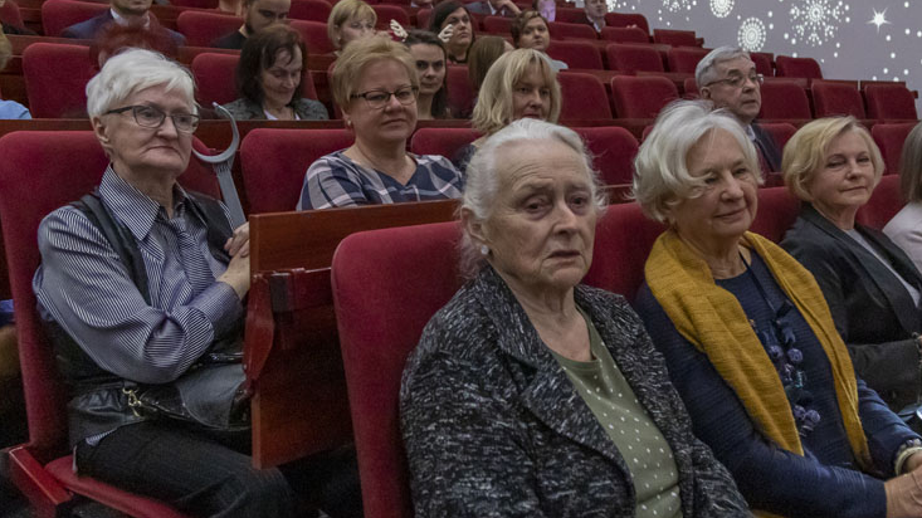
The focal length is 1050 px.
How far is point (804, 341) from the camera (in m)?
1.993
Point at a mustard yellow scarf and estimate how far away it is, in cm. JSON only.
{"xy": [744, 347], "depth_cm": 186.5}
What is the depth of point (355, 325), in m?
1.598
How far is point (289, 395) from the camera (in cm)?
177.5
